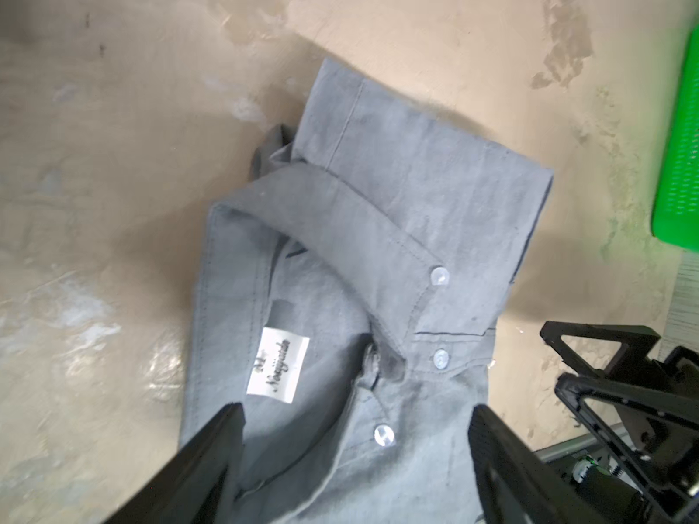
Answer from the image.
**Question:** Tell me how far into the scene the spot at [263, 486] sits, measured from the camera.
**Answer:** It's about 16.7cm away.

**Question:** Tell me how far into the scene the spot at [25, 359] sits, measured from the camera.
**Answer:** It's about 13.6cm away.

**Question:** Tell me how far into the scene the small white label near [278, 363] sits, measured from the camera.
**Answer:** It's about 15.7cm away.

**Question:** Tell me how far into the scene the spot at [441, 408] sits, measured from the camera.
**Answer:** It's about 19.9cm away.

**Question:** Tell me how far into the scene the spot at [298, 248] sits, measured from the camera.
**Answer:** It's about 15.3cm away.

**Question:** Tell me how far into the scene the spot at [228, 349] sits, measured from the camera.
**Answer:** It's about 14.2cm away.

